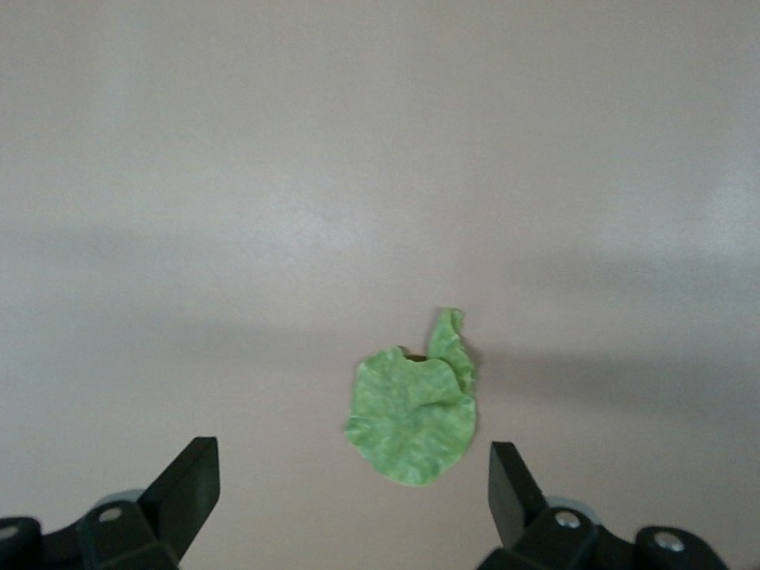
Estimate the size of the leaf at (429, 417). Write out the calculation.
Actual size ≈ 10.9 cm
Edges: (387, 350), (457, 462)
Apparent size = √((457 − 387)² + (462 − 350)²) = 132 px
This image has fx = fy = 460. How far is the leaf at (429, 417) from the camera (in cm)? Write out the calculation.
Distance from the camera = focal length × actual size / apparent size = 460 × 10.9 / 132 = 38.0 cm
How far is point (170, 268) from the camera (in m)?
0.409
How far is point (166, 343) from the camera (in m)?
0.416
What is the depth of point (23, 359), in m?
0.443
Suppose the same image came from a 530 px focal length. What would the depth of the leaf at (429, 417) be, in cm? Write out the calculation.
Distance from the camera = focal length × actual size / apparent size = 530 × 10.9 / 132 = 43.8 cm
